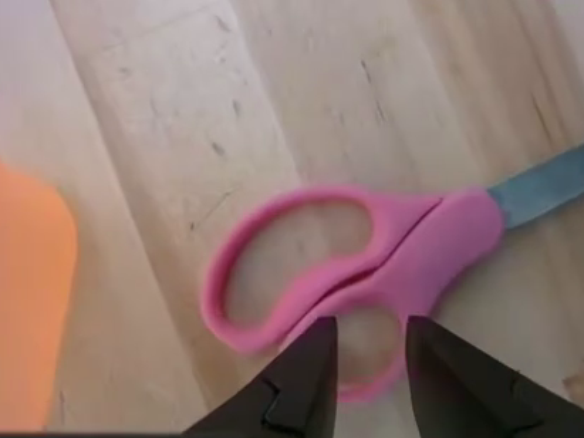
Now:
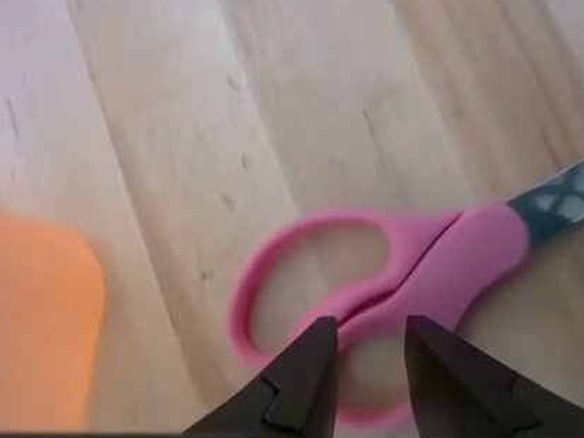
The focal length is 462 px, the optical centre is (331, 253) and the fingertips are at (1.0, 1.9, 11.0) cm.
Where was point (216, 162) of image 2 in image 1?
[205, 107]
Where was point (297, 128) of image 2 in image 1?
[293, 74]
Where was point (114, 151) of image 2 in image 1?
[83, 89]
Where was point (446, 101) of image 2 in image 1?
[444, 56]
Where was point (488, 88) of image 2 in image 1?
[484, 49]
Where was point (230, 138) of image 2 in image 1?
[220, 82]
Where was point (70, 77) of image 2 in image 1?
[24, 3]
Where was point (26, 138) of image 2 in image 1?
out of view
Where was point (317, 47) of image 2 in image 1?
out of view
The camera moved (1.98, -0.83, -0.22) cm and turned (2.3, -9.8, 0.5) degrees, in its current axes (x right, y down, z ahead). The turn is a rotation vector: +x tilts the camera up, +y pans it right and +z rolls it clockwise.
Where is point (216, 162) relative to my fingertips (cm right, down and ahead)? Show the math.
Match in image 1: (205, 107)
Lens distortion: small
Corrected for the turn = (205, 107) rotated by (-2.3, 9.8, -0.5) degrees = (287, 132)
Shift in x = 287 - 216 = 71 px
Pixels from centre = 287 - 331 = -44 px
Depth = (focal length × move right - pixels from centre × move ahead) / shift = (462 × 1.98 - (-44) × (-0.22)) / 71 = (914.76 - 9.68) / 71 = 905.08 / 71 = 12.7 cm
Right of the camera = (x - centre x) × depth / focal length = (216 - 331) × 12.7 / 462 = -3.2 cm
Down from the camera = (y - centre y) × depth / focal length = (162 - 253) × 12.7 / 462 = -2.5 cm
Offset = (right, down, depth) - fingertips = (-3.2, -2.5, 12.7) - (1.0, 1.9, 11.0) = (-4.2, -4.4, 1.7) cm
Between the fingers? no
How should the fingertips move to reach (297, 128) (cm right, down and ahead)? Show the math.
Match in image 1: (293, 74)
Lens distortion: small
Corrected for the turn = (293, 74) rotated by (-2.3, 9.8, -0.5) degrees = (371, 95)
Shift in x = 371 - 297 = 74 px
Pixels from centre = 371 - 331 = 40 px
Depth = (focal length × move right - pixels from centre × move ahead) / shift = (462 × 1.98 - 40 × (-0.22)) / 74 = (914.76 - (-8.8)) / 74 = 923.56 / 74 = 12.5 cm
Right of the camera = (x - centre x) × depth / focal length = (297 - 331) × 12.5 / 462 = -0.9 cm
Down from the camera = (y - centre y) × depth / focal length = (128 - 253) × 12.5 / 462 = -3.4 cm
Offset = (right, down, depth) - fingertips = (-0.9, -3.4, 12.5) - (1.0, 1.9, 11.0) = (-1.9, -5.3, 1.5) cm
Between the fingers? no
